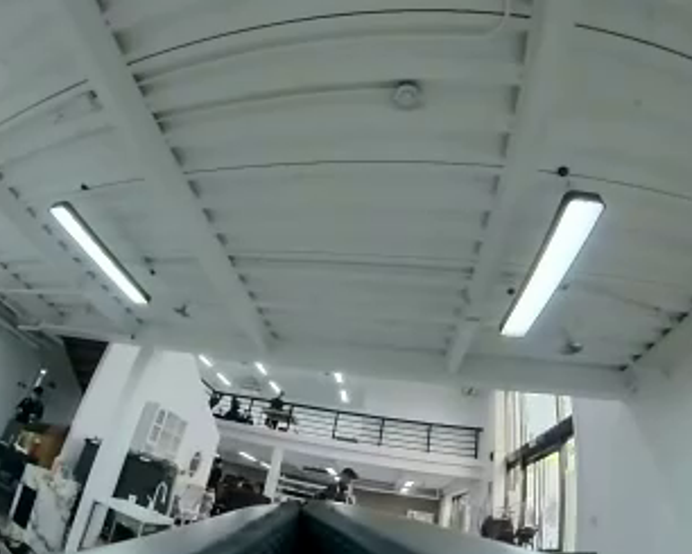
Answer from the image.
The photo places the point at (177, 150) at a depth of 192 cm.
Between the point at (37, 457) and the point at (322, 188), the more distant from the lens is the point at (37, 457).
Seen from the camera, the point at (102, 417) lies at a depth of 352 cm.
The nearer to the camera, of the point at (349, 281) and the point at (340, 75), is the point at (340, 75).
